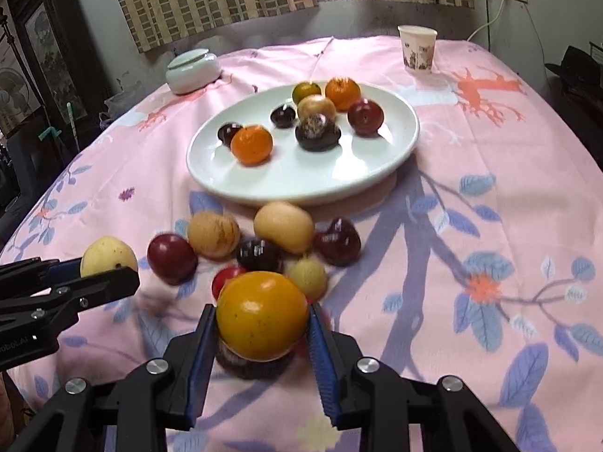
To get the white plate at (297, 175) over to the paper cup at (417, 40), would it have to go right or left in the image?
right
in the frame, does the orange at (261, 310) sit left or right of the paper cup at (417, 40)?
left
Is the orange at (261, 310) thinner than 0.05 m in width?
yes
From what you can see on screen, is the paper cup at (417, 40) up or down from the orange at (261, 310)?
up
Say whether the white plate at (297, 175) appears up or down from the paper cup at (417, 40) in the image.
down
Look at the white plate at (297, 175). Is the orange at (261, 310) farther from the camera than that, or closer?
closer
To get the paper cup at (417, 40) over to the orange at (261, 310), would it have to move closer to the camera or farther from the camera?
closer
